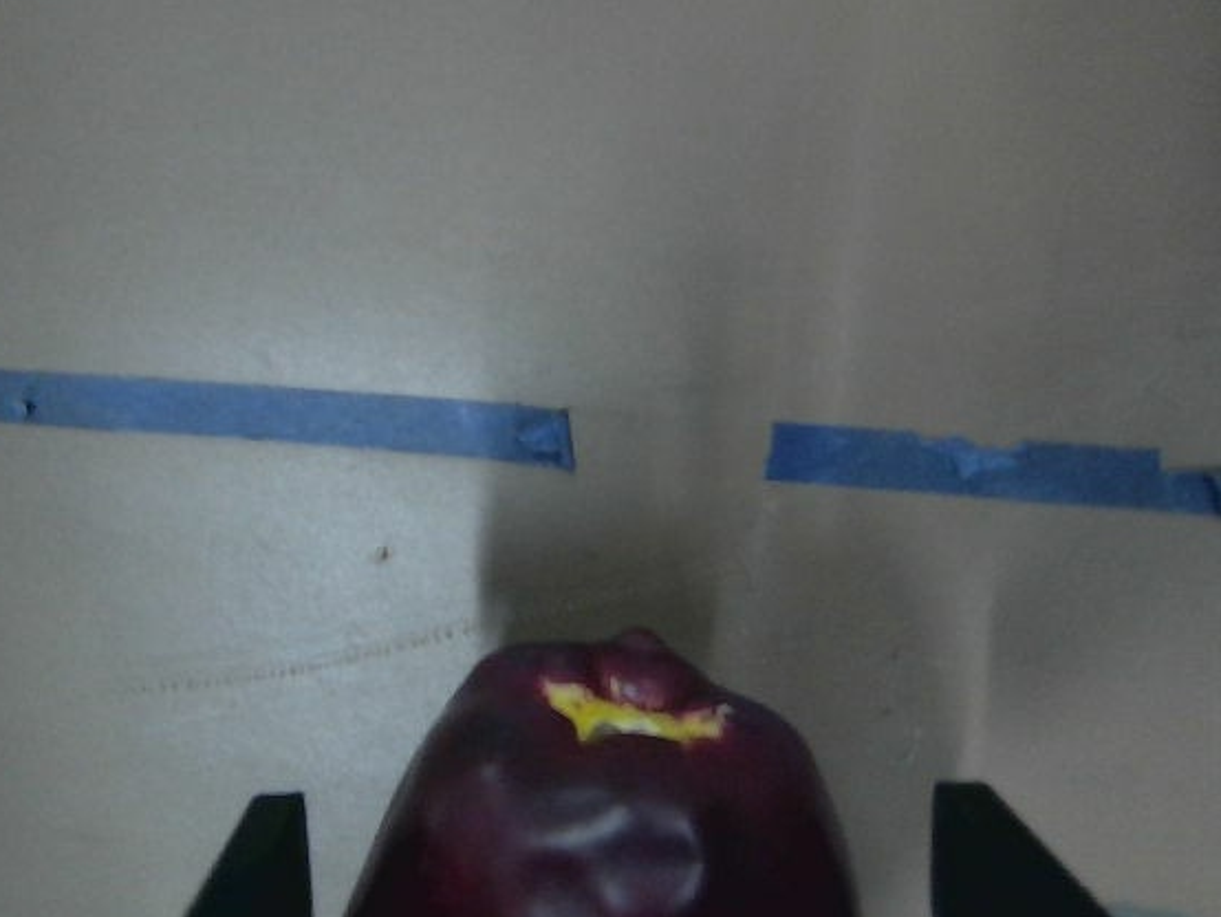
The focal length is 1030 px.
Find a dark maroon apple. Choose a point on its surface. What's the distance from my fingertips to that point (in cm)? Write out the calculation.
Where the fingertips would meet: at (613, 810), depth ≈ 16.0 cm
Dark maroon apple: at (600, 810), depth ≈ 13.1 cm
Ahead = object depth - fingertip depth = 13.1 - 16.0 = -2.9 cm
Right of the fingertips ≈ -0.4 cm
Down from the fingertips ≈ -1.0 cm
Straight-line distance = √(ahead² + right² + down²) = √((-2.9)² + (-0.4)² + (-1.0)²) = 3.1 cm
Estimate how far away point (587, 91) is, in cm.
16.0
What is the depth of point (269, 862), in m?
0.13
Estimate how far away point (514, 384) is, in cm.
17.2
